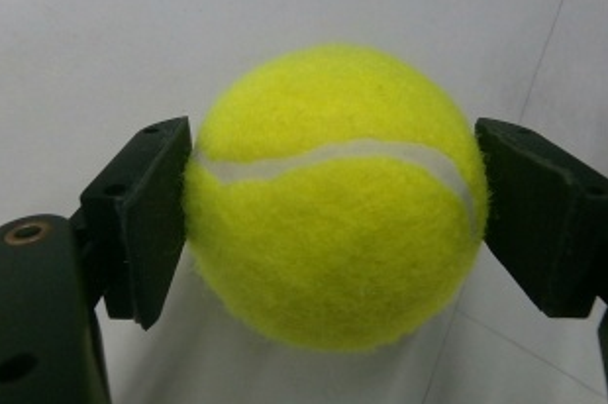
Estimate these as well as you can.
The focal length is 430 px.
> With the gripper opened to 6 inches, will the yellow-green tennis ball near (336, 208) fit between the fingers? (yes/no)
yes
